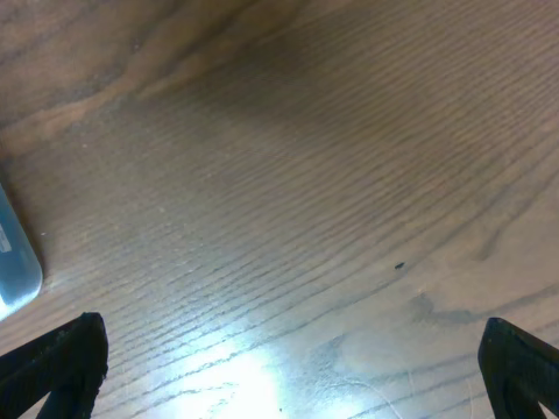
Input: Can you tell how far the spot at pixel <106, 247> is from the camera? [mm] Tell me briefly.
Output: 223 mm or so.
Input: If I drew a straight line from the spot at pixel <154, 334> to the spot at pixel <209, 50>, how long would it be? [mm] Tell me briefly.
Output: roughly 170 mm
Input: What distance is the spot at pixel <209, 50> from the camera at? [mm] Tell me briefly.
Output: Roughly 216 mm from the viewpoint.
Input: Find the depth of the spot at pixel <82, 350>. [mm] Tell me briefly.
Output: Roughly 87 mm from the viewpoint.
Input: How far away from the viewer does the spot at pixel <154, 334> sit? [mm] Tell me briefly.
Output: The depth is 229 mm.
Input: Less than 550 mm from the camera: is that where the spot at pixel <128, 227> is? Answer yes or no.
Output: yes
